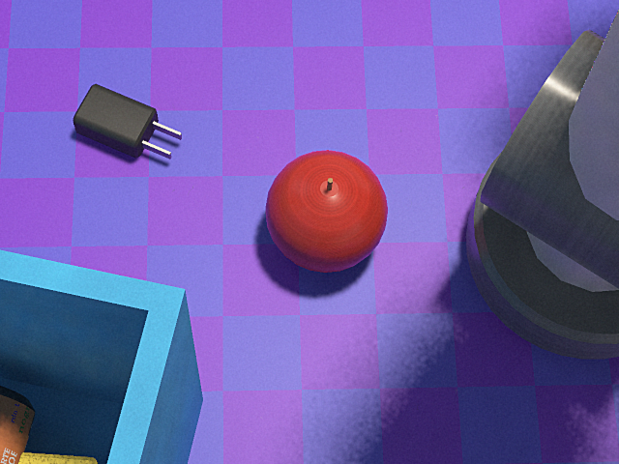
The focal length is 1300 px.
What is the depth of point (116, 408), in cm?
65.5
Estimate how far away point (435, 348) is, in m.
0.675
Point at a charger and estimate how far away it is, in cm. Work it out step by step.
Location: (119, 122)
Opposite edges: (117, 150), (138, 101)
Size in pixels = sqrt((138 - 117)**2 + (150 - 101)**2) = 53 px
Physical size ~ 2.9 cm
Depth = focal length * physical size / size in pixels = 1300 * 2.9 / 53 = 71.1 cm
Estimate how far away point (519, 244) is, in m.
0.661
